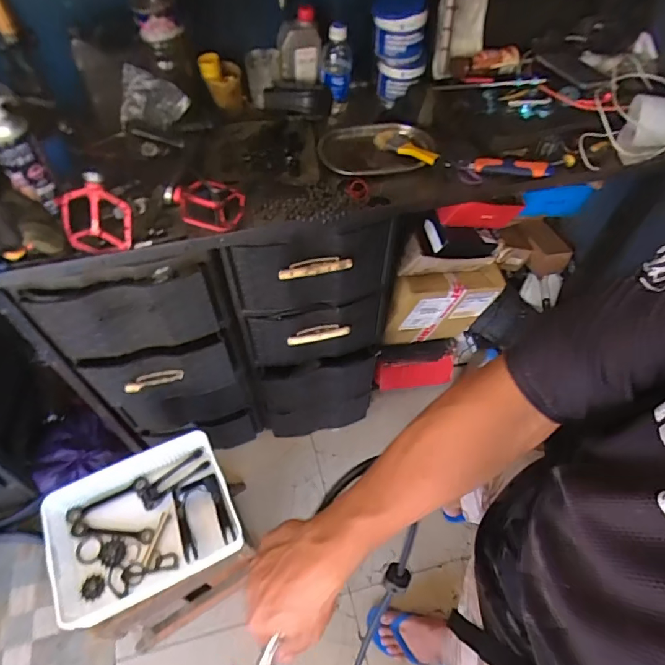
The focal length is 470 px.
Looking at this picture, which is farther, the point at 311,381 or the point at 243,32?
the point at 311,381

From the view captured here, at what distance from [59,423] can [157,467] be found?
58.7 centimetres

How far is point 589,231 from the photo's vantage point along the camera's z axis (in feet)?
4.088

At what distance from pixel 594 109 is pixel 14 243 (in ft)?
3.428

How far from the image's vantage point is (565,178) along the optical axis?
2.879 feet

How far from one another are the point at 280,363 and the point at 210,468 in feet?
0.989

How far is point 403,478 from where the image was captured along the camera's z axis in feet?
1.302

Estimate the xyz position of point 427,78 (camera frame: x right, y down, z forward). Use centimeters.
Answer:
(20.6, -55.0, 101.8)

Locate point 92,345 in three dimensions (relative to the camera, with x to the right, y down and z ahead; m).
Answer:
(-0.460, 0.024, 0.900)

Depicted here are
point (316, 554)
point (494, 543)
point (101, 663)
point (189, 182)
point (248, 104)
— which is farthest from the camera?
point (101, 663)

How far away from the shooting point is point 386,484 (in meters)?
0.401

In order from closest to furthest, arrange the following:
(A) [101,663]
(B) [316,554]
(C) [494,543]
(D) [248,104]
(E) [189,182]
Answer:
1. (B) [316,554]
2. (C) [494,543]
3. (E) [189,182]
4. (D) [248,104]
5. (A) [101,663]

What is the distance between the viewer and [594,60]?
973mm

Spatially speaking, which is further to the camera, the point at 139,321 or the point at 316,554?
the point at 139,321

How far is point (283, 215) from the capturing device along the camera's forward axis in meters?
0.803

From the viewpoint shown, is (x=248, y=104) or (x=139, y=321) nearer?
(x=139, y=321)

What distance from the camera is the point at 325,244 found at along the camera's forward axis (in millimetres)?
854

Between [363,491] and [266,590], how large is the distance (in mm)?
126

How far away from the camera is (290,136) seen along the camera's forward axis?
0.938 metres

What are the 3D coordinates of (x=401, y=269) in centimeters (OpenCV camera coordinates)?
(16.4, -14.9, 111.2)

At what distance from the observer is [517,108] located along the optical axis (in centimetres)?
90.7

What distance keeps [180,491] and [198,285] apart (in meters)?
0.421

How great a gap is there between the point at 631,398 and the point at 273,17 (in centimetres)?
93.7
